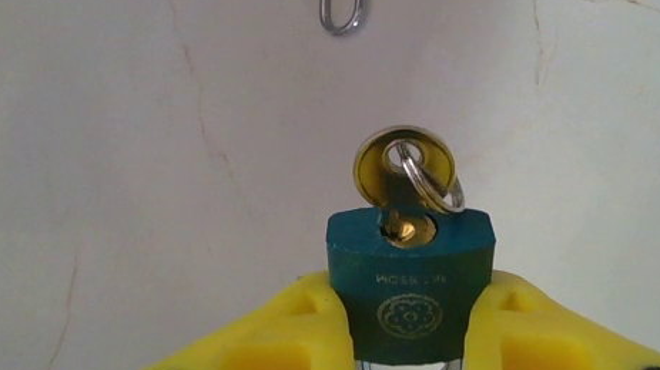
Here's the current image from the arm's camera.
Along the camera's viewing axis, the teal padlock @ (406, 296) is 8.0 centimetres out.
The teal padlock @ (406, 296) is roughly 2.3 centimetres across.
